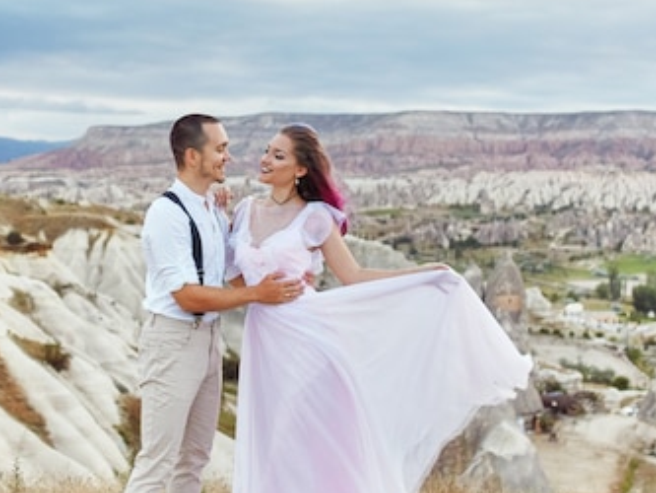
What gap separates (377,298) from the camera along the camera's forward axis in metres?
5.90

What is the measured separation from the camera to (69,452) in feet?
79.6

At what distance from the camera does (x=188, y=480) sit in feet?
18.8

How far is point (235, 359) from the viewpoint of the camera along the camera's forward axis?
142 feet

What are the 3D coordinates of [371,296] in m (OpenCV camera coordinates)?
(0.26, 0.30, 5.88)

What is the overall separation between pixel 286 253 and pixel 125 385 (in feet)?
94.3

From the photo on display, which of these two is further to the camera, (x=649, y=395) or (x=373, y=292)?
(x=649, y=395)

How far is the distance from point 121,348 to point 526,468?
22.8 meters

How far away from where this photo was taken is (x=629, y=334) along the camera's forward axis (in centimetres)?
6450

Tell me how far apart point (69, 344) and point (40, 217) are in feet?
99.0

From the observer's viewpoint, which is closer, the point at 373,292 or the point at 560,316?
the point at 373,292

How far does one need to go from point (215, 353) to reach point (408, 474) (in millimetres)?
1418

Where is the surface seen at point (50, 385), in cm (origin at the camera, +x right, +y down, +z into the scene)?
(-732, 366, 2625)

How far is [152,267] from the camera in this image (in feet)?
16.9

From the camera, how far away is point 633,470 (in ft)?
101

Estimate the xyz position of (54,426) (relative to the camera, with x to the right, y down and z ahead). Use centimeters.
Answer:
(-680, 448, 2475)

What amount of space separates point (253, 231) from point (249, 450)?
4.14ft

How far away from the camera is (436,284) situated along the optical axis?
19.8 ft

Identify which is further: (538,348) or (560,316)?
(560,316)

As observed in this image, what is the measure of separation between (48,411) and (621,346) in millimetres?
43990

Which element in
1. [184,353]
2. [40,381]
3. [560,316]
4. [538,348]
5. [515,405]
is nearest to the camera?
[184,353]

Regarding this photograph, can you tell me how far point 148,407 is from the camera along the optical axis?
5276 millimetres

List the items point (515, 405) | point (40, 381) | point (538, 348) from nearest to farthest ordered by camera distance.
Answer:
1. point (40, 381)
2. point (515, 405)
3. point (538, 348)
